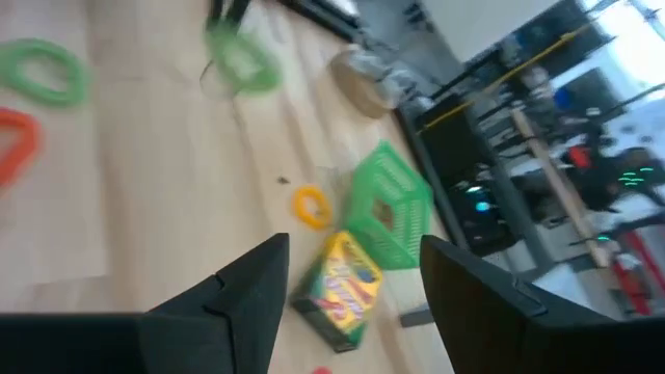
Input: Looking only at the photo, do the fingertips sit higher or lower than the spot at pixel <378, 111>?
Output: Lower.
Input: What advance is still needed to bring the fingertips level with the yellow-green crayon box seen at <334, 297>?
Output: 15.6 centimeters.
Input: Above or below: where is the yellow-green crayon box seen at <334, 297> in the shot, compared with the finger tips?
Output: Below.
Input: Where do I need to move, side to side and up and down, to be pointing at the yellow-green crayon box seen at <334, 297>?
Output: 0.8 centimeters to the left; 14.4 centimeters down.
